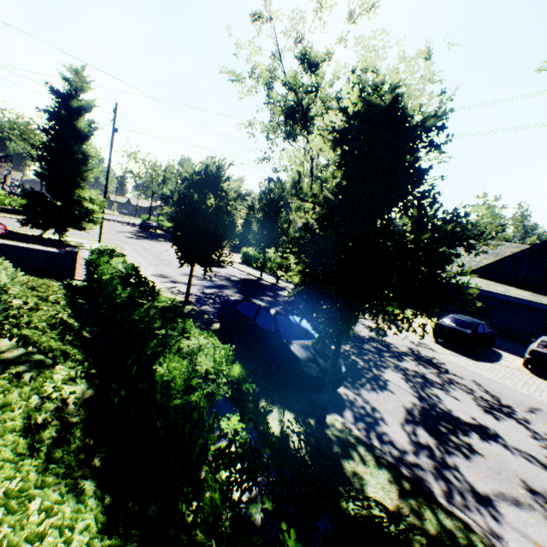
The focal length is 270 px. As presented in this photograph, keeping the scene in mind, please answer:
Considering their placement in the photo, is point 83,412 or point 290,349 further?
point 290,349

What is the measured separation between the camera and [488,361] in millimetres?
13430

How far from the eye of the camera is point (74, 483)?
3.18 m

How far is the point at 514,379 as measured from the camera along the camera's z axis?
11562 mm

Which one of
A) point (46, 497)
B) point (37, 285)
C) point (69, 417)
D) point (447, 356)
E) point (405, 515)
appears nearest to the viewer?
point (405, 515)

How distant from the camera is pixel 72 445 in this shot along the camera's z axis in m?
3.55

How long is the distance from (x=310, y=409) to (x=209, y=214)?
7409 mm

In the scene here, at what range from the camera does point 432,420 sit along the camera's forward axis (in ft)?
23.6

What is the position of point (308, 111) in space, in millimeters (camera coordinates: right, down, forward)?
(3178, -14869, 25109)

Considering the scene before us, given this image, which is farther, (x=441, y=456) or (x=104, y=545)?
(x=441, y=456)

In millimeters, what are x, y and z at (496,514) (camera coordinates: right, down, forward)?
(3851, 4161, 4730)

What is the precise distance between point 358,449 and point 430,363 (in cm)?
782

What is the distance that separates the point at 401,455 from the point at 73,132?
25.2 meters

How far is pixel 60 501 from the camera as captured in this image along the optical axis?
289 centimetres

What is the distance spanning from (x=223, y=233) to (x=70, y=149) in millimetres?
15765

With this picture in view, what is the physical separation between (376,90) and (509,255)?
936 inches

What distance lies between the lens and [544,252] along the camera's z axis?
19969 millimetres

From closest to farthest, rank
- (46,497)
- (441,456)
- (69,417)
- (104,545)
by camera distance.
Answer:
(104,545) → (46,497) → (69,417) → (441,456)

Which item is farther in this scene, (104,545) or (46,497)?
(46,497)

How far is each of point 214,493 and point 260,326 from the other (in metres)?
5.37

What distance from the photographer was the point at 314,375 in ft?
22.0

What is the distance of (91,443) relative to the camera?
12.6ft

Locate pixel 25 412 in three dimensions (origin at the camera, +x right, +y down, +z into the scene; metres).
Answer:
(-3.28, 1.83, 3.61)
